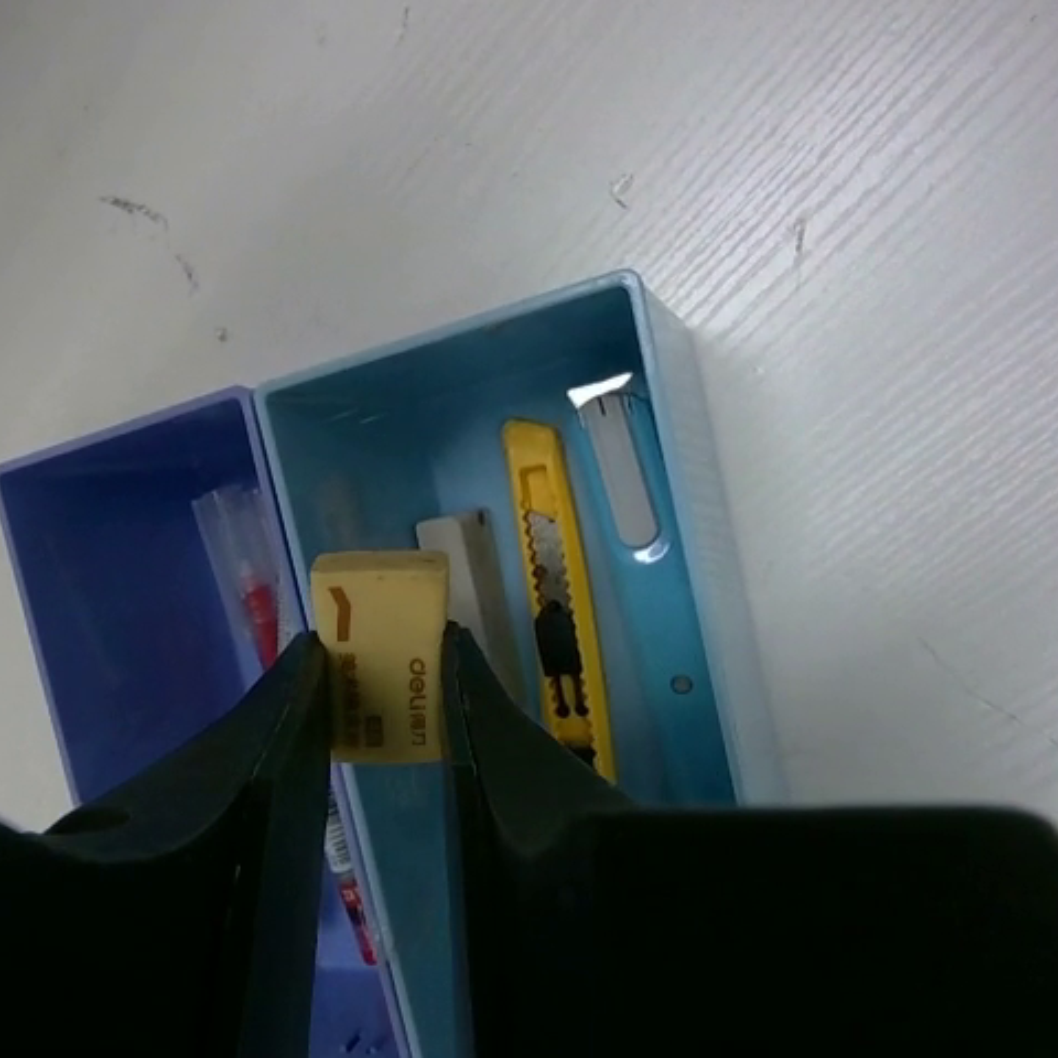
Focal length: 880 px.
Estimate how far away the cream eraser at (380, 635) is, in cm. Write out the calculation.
Physical size ≈ 3.3 cm
Edges: (380, 552), (380, 761)
Size in pixels = 761 - 552 = 209 px
Depth = focal length · physical size / size in pixels = 880 · 3.3 / 209 = 13.9 cm
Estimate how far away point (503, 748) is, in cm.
9.2
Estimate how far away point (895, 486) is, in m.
0.190
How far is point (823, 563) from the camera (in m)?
0.198
